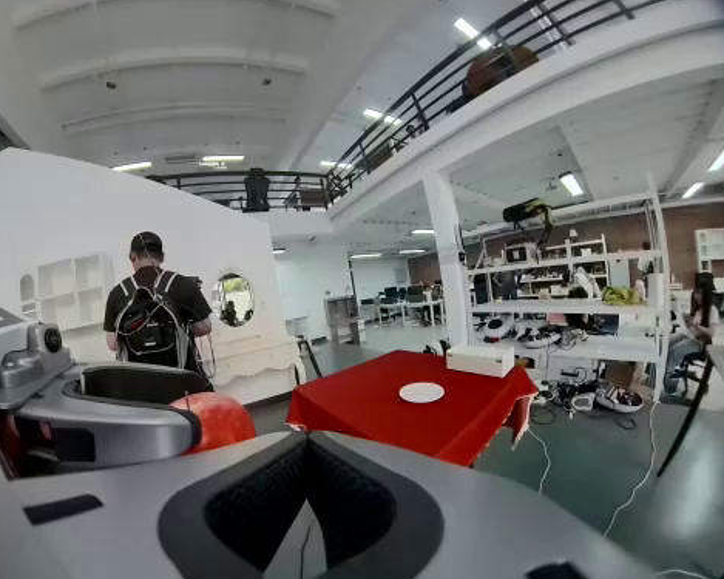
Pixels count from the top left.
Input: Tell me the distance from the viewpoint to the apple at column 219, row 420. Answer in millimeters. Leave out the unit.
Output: 125
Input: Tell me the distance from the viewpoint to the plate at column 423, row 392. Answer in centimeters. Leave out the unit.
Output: 77.5
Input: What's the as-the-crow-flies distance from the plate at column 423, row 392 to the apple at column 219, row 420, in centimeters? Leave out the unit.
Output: 77.2
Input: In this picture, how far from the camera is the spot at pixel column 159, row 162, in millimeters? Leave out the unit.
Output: 4646
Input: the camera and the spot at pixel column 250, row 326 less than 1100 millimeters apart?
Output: No
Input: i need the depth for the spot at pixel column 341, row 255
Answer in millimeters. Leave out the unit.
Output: 6063
